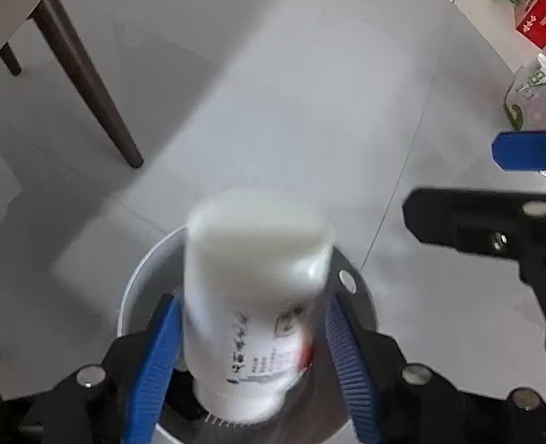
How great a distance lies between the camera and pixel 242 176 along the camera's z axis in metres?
0.660

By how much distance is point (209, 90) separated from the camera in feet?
2.371

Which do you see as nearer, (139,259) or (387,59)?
(139,259)

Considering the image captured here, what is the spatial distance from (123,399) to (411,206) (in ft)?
0.302

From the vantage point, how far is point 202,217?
0.333 ft

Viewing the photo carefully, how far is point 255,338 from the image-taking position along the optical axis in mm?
100

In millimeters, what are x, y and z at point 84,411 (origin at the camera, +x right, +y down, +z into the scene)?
(-36, 37, 61)

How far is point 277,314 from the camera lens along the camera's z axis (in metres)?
0.097

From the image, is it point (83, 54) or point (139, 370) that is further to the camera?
point (83, 54)

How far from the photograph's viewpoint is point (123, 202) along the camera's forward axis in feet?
1.974

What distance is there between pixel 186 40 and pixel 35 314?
25.19 inches

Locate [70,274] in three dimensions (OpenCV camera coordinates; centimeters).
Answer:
(-31.7, 8.5, 54.0)

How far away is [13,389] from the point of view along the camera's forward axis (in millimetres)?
452

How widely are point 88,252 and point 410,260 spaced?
21.63 inches

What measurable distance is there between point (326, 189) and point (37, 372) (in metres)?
0.579

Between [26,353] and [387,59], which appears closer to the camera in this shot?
[26,353]

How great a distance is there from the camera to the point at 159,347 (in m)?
0.091
